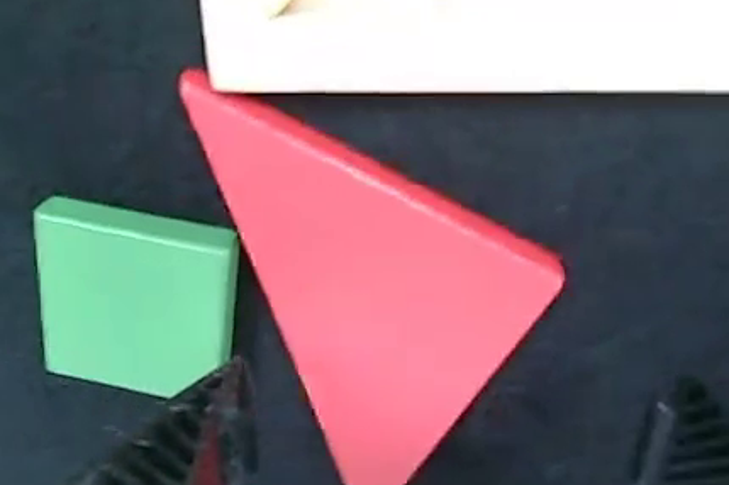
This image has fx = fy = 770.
(1) For the red triangle to end up at the green square, does it shift right or left?
(1) left
(2) right
Solution: 1
(2) Fingers open to 0.02 meters. Is the green square too wide for them?
(1) No
(2) Yes
Solution: 2
